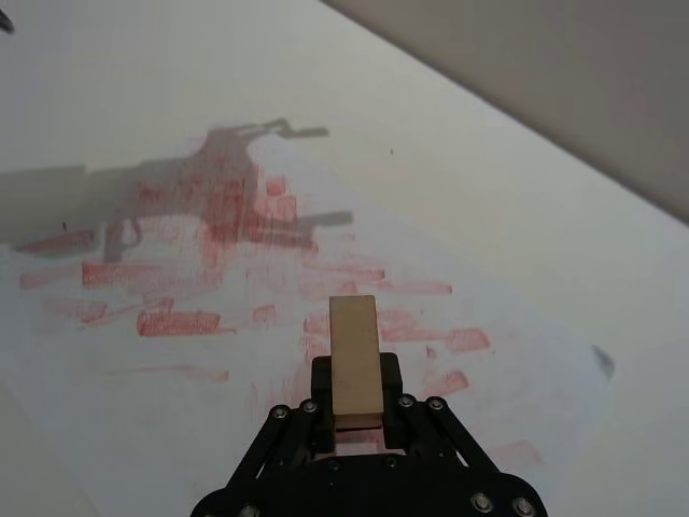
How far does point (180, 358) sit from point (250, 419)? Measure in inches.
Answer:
approximately 1.9 inches
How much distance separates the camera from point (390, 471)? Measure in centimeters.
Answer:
approximately 10.7 centimeters
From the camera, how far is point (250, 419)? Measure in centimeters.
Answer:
approximately 19.7 centimeters
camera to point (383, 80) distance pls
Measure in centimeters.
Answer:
approximately 33.8 centimeters
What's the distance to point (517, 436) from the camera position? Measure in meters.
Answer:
approximately 0.195 meters
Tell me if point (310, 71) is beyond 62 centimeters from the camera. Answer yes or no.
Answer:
no
